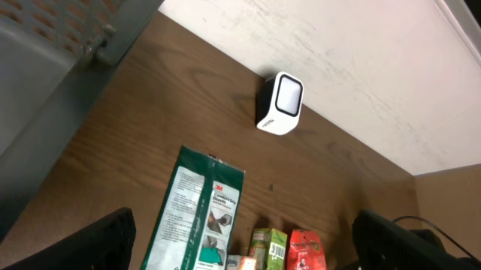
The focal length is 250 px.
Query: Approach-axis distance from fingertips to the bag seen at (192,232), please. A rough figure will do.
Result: Estimated 21 centimetres.
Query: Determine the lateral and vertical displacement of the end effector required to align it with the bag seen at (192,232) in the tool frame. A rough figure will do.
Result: Go 8 centimetres to the left and 24 centimetres down.
